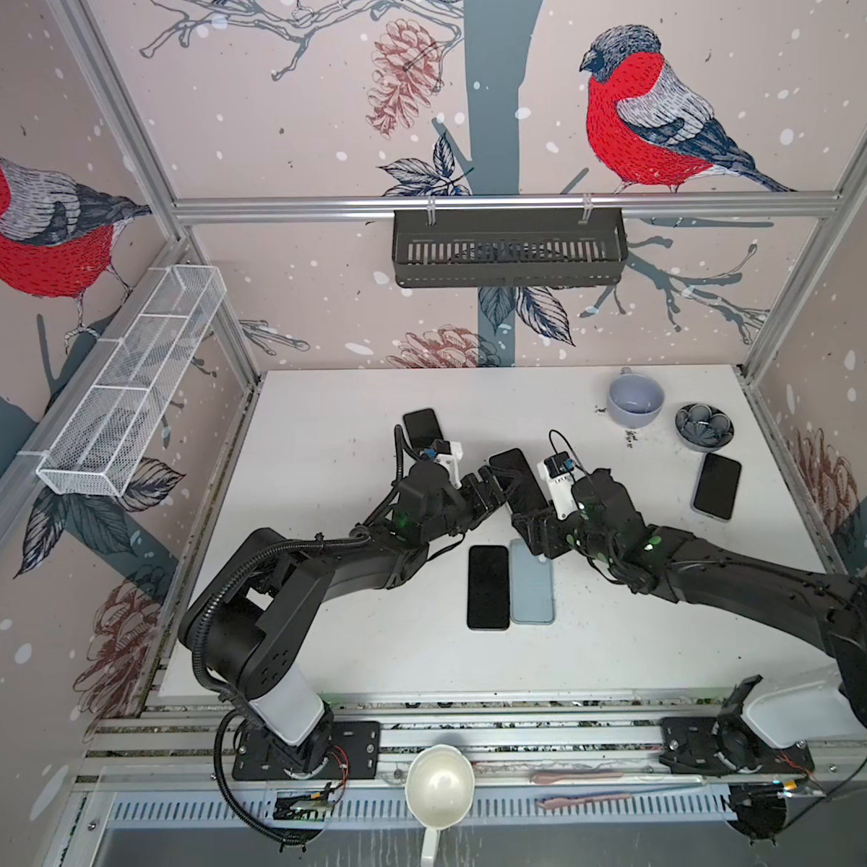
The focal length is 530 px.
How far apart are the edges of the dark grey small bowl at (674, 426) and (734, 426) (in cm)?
11.6
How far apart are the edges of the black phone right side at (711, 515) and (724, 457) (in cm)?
14.1
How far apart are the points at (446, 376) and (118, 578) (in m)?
0.746
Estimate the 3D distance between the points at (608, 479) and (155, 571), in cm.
79.5
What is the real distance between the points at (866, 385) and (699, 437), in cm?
30.3
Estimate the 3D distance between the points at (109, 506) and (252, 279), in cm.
52.4
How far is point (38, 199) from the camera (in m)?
0.705
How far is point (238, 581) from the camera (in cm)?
48.8
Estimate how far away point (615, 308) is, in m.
1.174
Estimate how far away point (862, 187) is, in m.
0.917
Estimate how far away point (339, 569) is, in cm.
55.1
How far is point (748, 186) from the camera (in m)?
0.964
